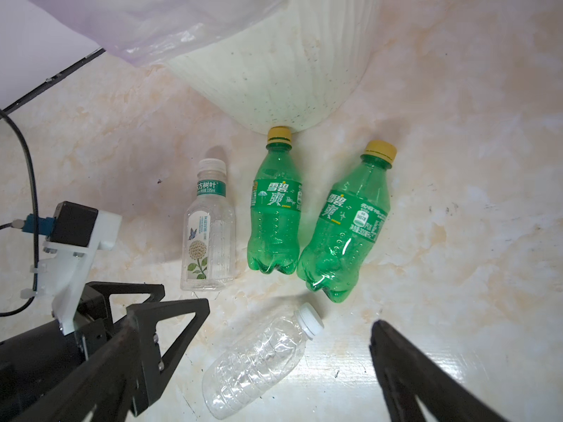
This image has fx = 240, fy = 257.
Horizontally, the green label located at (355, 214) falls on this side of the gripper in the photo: right
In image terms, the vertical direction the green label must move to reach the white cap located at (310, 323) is down.
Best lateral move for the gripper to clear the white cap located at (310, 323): left.
